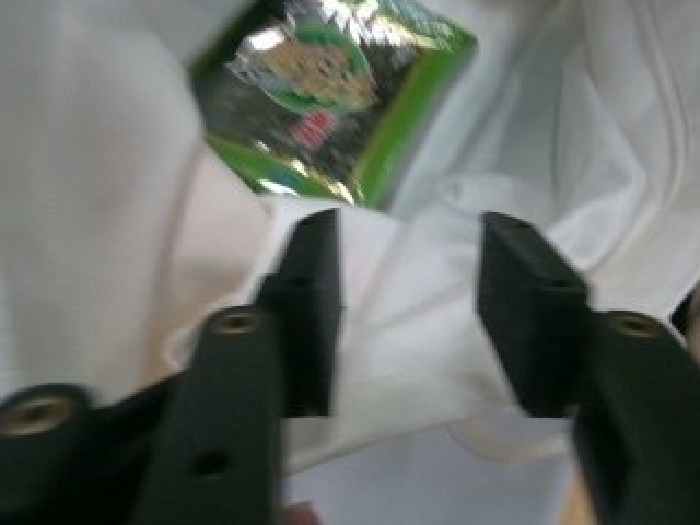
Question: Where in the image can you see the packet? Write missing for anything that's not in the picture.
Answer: 337,92

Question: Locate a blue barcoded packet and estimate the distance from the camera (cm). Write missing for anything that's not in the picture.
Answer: missing

